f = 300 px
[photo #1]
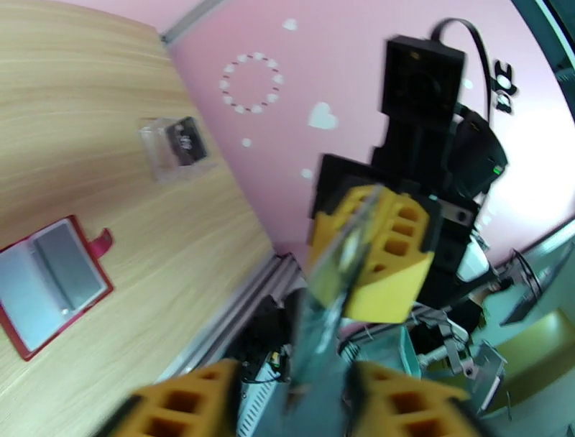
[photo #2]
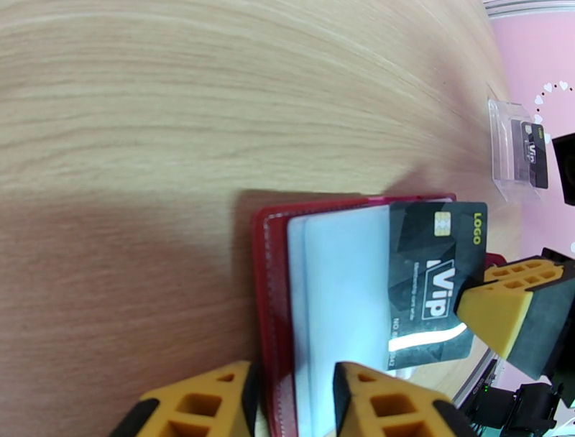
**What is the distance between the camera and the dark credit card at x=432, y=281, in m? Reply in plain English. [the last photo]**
Around 0.128 m.

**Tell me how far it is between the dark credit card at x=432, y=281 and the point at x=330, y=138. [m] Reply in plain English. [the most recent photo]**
Roughly 0.080 m in a straight line.

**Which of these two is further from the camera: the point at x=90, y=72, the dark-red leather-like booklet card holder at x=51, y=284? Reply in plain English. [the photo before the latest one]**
The more distant is the point at x=90, y=72.

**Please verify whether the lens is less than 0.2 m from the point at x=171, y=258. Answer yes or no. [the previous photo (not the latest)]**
No.

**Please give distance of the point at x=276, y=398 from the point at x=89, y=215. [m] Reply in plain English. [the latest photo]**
approx 0.082 m

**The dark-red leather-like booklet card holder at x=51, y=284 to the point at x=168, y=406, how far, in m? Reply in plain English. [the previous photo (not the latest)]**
Straight line: 0.264 m.

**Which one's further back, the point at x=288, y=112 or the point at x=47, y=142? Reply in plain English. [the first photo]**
the point at x=288, y=112

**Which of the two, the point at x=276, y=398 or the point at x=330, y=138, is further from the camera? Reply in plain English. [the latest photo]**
The point at x=330, y=138, I'd say.

